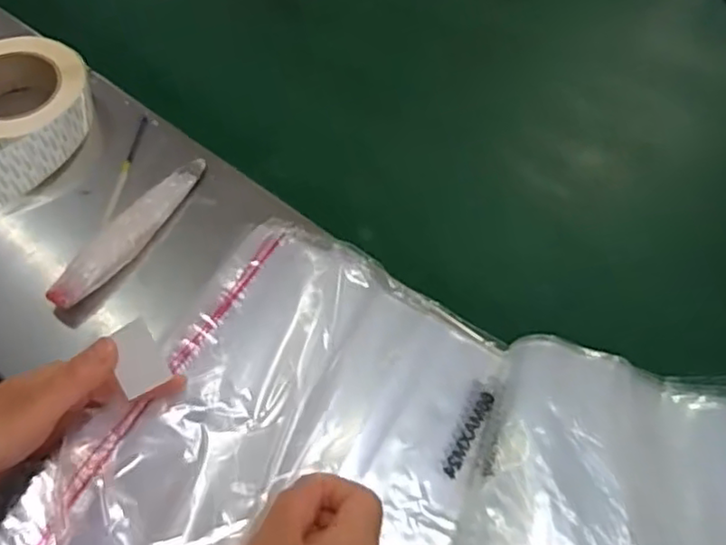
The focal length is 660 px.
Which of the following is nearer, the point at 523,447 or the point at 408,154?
the point at 523,447

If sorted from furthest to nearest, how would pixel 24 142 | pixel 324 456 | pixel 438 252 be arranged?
pixel 438 252
pixel 24 142
pixel 324 456

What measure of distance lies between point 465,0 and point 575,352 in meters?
0.439

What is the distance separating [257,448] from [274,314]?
0.293 feet

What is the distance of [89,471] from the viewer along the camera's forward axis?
369 mm

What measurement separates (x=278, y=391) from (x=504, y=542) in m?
0.151

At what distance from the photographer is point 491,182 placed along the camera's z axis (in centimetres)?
64.3

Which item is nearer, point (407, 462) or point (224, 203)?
point (407, 462)

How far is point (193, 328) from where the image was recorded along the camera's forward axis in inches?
17.27

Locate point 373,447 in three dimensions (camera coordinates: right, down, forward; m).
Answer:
(0.003, 0.107, 0.433)

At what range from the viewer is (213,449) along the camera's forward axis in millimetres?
412

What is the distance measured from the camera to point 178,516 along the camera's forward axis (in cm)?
38.9

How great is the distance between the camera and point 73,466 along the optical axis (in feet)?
1.174

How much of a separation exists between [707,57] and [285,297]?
574 millimetres

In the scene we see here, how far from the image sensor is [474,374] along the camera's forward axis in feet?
1.531

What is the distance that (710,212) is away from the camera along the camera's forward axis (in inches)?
28.96

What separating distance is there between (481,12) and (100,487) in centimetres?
59.7

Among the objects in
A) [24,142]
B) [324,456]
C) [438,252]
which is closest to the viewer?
[324,456]

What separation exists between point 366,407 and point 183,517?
0.429ft

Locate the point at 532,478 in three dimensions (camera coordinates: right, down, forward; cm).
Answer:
(9.2, 11.6, 41.6)

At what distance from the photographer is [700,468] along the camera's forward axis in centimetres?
44.3

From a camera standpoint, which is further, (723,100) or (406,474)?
(723,100)

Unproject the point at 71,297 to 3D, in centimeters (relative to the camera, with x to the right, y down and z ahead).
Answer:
(-20.6, 1.8, 44.5)
